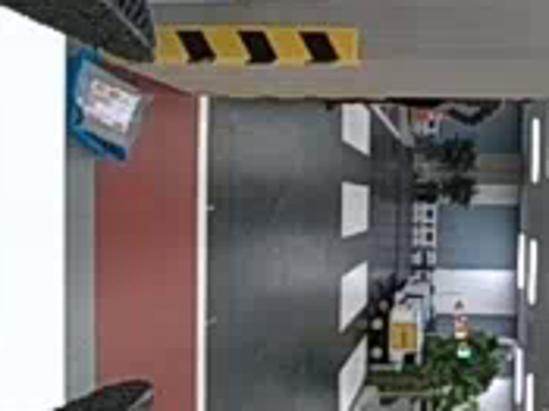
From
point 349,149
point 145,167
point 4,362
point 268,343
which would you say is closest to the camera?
point 4,362

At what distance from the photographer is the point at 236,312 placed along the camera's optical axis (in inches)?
144.40

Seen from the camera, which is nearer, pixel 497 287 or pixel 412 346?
pixel 412 346

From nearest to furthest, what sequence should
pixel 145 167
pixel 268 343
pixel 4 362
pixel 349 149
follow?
pixel 4 362
pixel 145 167
pixel 268 343
pixel 349 149

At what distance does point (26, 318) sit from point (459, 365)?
349.08 inches

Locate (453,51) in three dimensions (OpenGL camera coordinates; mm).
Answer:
(524, 451, -1937)

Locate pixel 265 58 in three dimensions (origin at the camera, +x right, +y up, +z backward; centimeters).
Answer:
(-1.7, 44.6, -211.7)

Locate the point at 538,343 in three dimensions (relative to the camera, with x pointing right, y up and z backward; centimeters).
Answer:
(412.0, -217.7, -1006.3)

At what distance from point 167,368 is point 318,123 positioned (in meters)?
3.031

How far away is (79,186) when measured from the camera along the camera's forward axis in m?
2.241

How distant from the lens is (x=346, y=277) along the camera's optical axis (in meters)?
6.949

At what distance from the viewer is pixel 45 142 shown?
54.0 centimetres

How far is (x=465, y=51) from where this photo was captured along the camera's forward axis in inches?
75.85

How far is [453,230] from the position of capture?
11640 millimetres

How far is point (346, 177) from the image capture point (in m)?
6.861

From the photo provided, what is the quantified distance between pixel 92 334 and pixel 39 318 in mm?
1861

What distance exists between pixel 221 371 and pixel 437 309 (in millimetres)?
8843

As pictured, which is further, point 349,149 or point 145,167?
point 349,149

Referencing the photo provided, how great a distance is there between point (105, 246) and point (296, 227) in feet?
8.488

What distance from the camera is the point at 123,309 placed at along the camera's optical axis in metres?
2.521

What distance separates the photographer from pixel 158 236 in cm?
276.7

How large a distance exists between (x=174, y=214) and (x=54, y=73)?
236.9 centimetres
